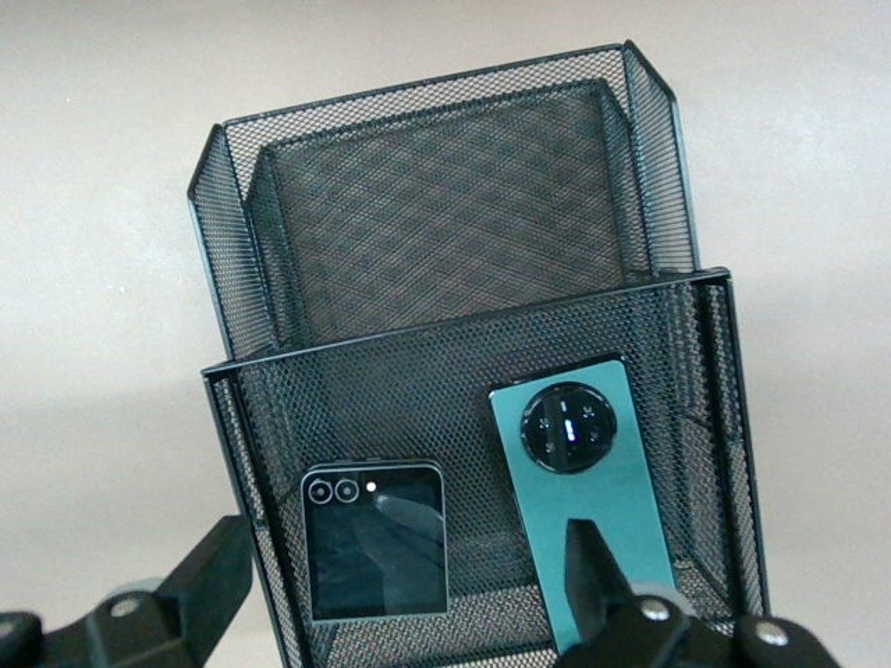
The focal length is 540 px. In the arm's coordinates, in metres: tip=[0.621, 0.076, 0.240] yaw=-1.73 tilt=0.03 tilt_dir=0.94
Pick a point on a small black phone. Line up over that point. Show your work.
Small black phone: at (372, 514)
Where the gripper would land: (440, 383)
Error right in the image ≈ -0.030 m
Error up in the image ≈ -0.041 m
Image right, in the arm's axes = (cos(yaw), sin(yaw)) = (cos(-1.73), sin(-1.73)) = (-0.159, -0.987)
Image up, in the arm's axes = (-sin(yaw), cos(yaw)) = (0.987, -0.159)
Move = error right × image right + error up × image up = -0.030 × (-0.159, -0.987) + (-0.041) × (0.987, -0.159) = (-0.036, 0.036) m
New position = tip + move = (0.621, 0.076) + (-0.036, 0.036) = (0.585, 0.112) m
Distance to move = √((-0.036)² + 0.036²) = 0.051 m
Already lined up (within 0.02 m)? 0.051 ≥ 0.02, so no
